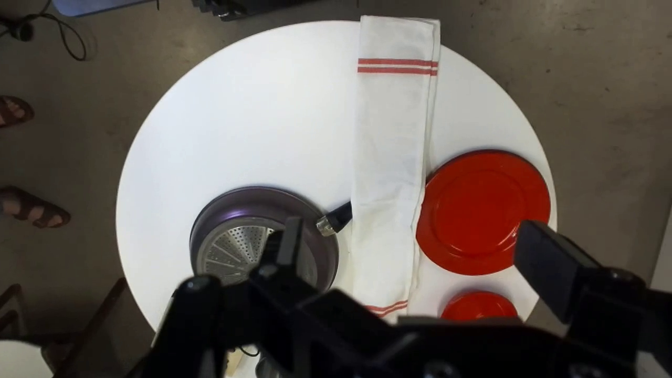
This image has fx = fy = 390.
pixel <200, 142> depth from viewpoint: 731 millimetres
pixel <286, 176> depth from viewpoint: 753 millimetres
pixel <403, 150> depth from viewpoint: 729 millimetres
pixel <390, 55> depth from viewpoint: 672 millimetres
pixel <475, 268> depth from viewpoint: 794 millimetres
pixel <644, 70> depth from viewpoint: 1373 millimetres
